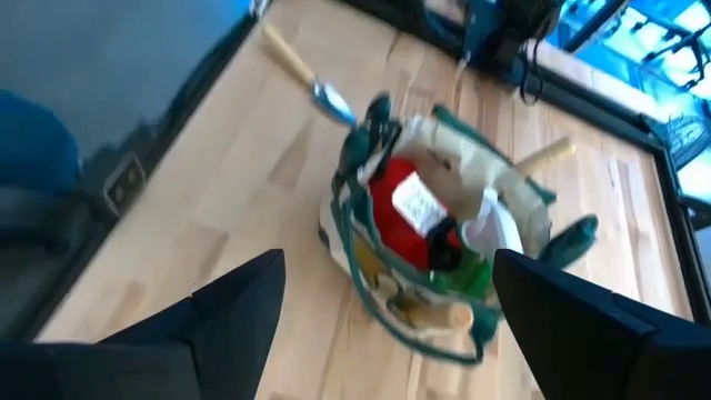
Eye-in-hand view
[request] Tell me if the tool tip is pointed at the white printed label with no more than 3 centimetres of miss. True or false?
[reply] false
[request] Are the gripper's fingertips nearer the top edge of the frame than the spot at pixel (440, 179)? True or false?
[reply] False.
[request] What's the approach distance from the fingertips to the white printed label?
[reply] The along-axis distance from the fingertips to the white printed label works out to 14.1 centimetres.
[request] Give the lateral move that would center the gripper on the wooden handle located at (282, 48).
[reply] Measured sideways from the fingers, the position of the wooden handle located at (282, 48) is 11.6 centimetres to the left.
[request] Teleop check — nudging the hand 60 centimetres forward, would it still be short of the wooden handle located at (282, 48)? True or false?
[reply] false
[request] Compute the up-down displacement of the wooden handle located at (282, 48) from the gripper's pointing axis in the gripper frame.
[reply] Measured in the wrist cam image, the wooden handle located at (282, 48)'s vertical distance from the end effector's aim line is 7.8 centimetres up.
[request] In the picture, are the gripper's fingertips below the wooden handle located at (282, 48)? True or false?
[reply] True.
